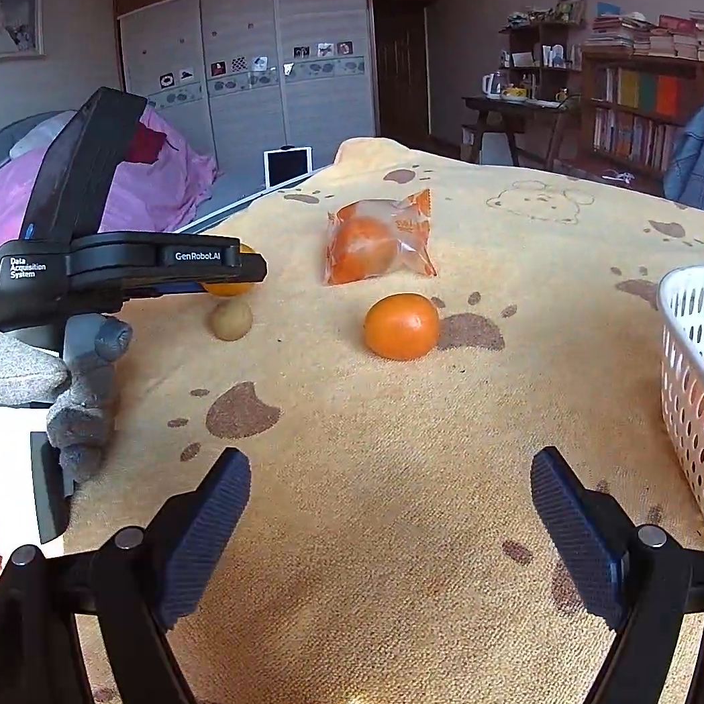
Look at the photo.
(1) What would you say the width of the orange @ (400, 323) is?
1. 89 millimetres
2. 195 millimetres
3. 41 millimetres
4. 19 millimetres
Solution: 3.
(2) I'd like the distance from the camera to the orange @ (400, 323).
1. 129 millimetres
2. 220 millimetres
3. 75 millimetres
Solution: 2.
